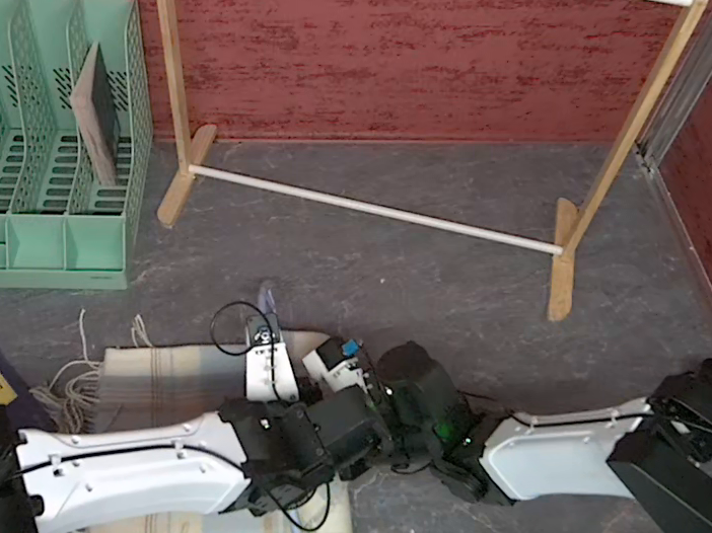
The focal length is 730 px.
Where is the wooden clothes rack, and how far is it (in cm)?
(194, 142), 122.5 cm
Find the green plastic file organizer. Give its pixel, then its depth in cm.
(34, 219), 101.3 cm
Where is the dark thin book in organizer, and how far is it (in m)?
(92, 102), 1.032 m
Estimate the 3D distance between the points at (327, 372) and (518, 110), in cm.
63.8
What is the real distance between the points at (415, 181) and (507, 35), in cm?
26.3
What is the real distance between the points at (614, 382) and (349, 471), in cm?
42.5
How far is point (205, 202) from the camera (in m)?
1.16
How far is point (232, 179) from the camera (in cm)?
116.5
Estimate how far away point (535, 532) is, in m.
0.84
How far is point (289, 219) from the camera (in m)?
1.14
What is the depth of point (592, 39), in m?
1.11
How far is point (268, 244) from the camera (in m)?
1.11
